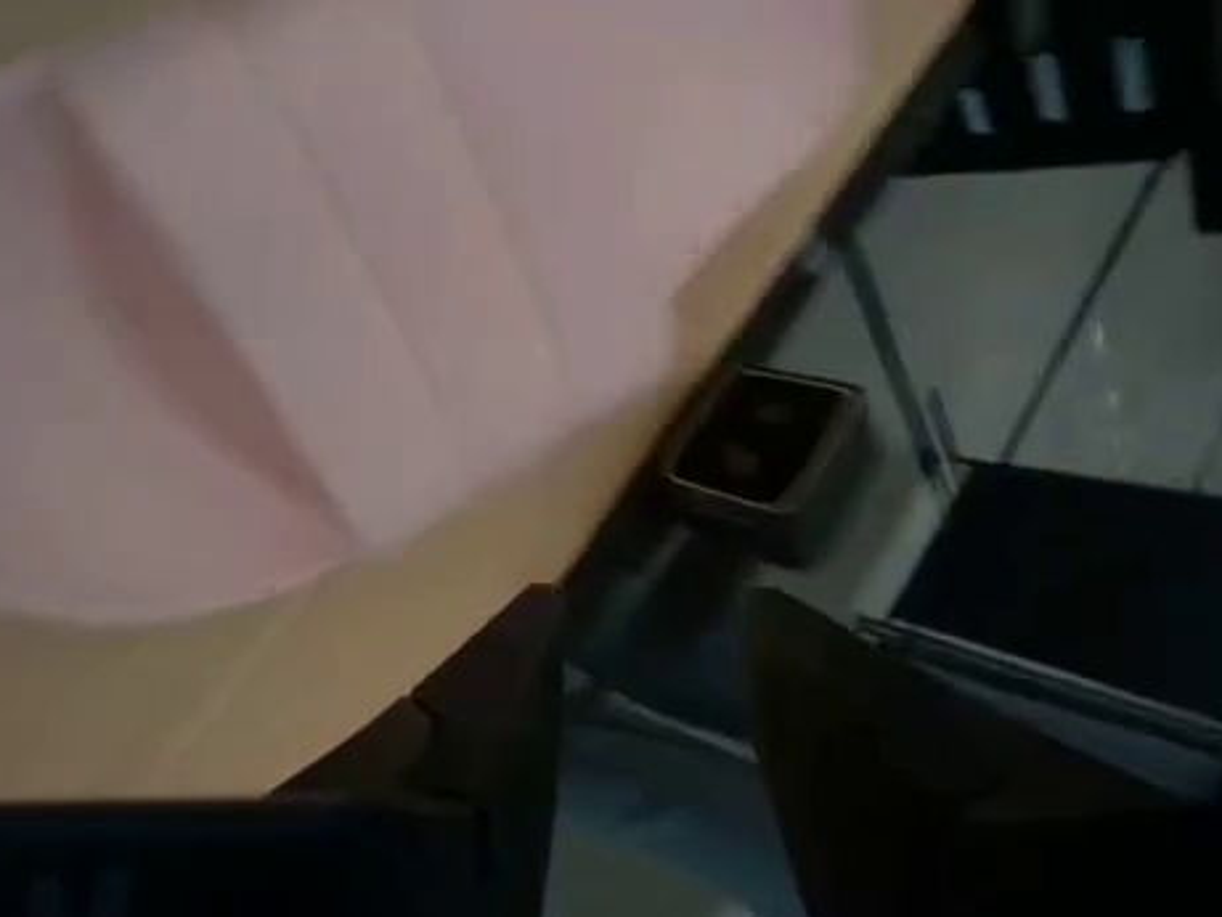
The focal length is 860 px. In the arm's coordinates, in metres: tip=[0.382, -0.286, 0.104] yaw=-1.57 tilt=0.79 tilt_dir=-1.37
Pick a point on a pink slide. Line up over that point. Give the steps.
Pink slide: at (181, 306)
Going straight down, the gripper lands at: (274, 503)
Error right in the image ~ -0.016 m
Error up in the image ~ 0.042 m
Image right, in the arm's axes = (cos(yaw), sin(yaw)) = (cos(-1.57), sin(-1.57)) = (0.001, -1.000)
Image up, in the arm's axes = (-sin(yaw), cos(yaw)) = (1.000, 0.001)
Move = error right * image right + error up * image up = -0.016 * (0.001, -1.000) + 0.042 * (1.000, 0.001) = (0.042, 0.016) m
Target = tip + move = (0.382, -0.286) + (0.042, 0.016) = (0.424, -0.270) m
Distance to move = sqrt(0.042**2 + 0.016**2) = 0.045 m
Lined up to begin with (within 0.02 m)? 0.045 >= 0.02, so no
